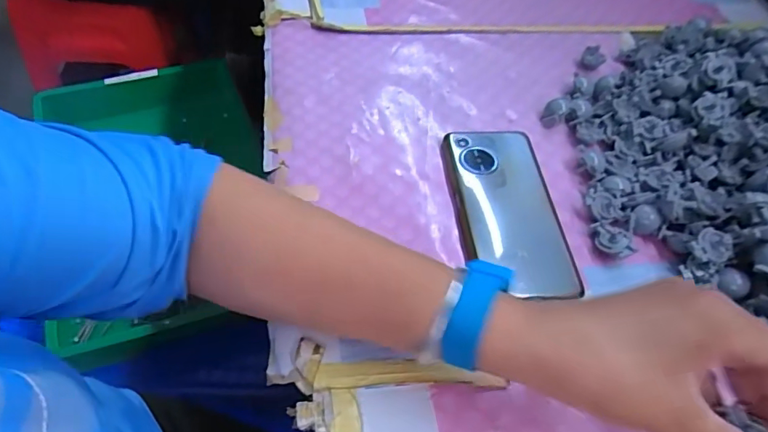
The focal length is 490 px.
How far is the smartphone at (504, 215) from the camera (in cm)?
39.9
